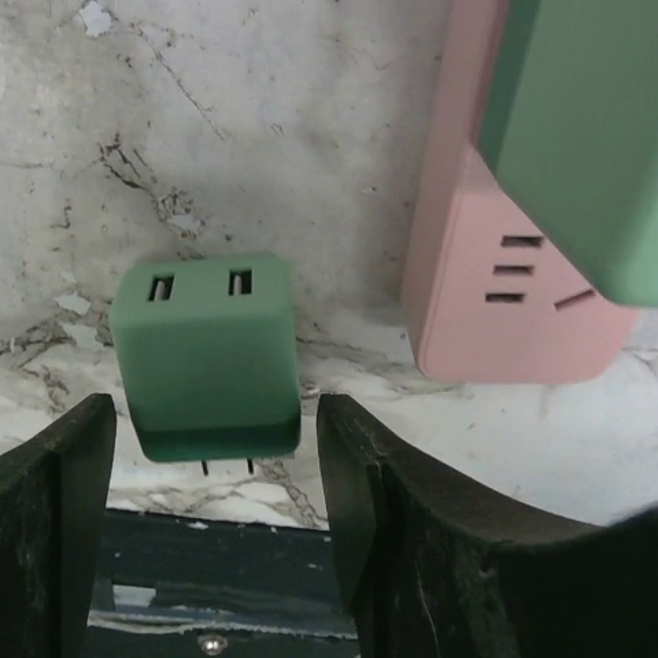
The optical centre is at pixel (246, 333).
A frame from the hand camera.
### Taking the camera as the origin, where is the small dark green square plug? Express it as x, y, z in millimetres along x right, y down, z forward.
(-9, -4, 126)

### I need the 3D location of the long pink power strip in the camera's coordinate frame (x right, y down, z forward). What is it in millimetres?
(55, -2, 122)

